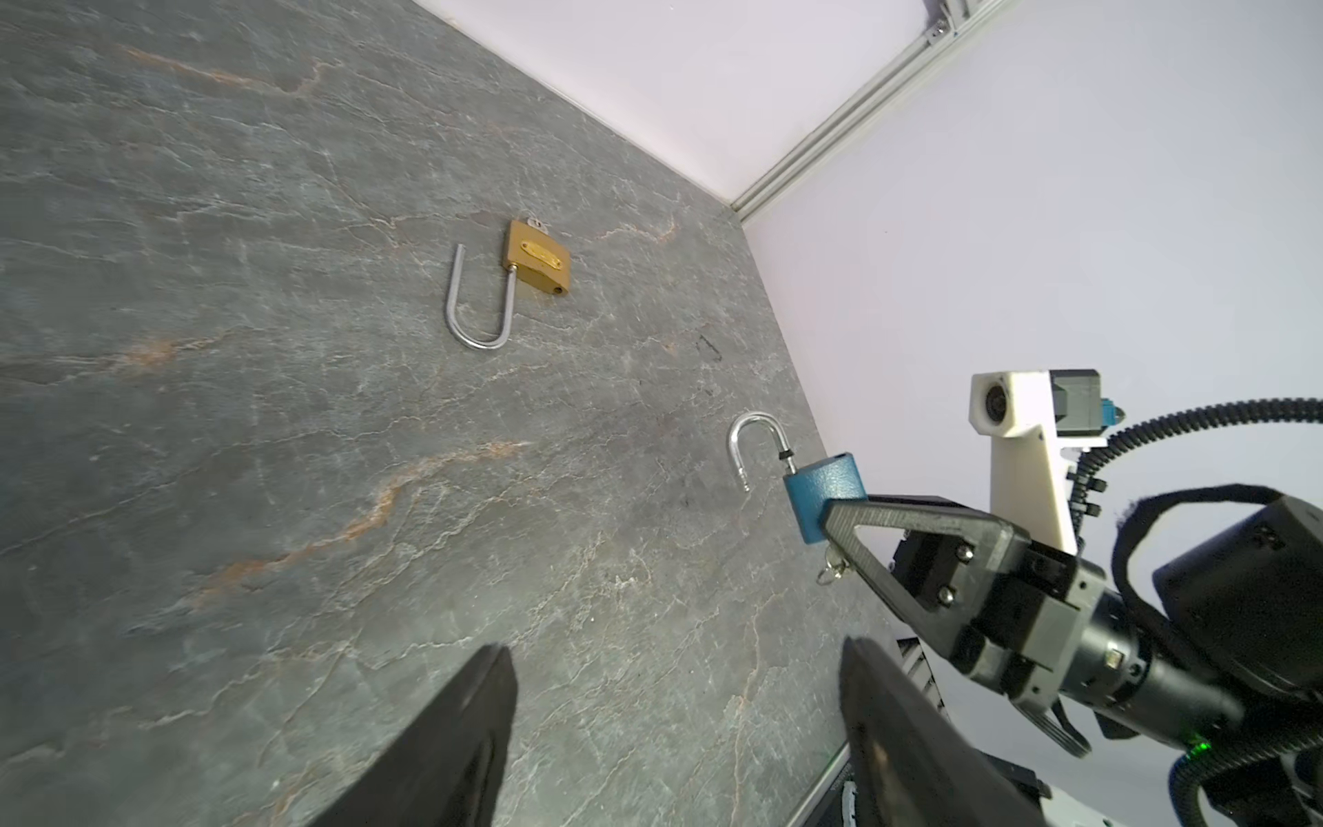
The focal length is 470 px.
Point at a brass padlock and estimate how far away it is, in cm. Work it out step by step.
Pixel: (539, 260)
Edge pixels: (505, 250), (569, 259)
Size in the image = √((569 − 505)² + (259 − 250)²) = 65 px
Physical size ≈ 5.6 cm
Depth = focal length × physical size ÷ size in the image = 470 × 5.6 ÷ 65 = 40.5 cm
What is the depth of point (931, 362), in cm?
67.1
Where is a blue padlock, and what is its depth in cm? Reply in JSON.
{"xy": [829, 480], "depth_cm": 23.7}
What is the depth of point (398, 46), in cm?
39.0
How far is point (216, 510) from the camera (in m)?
0.203
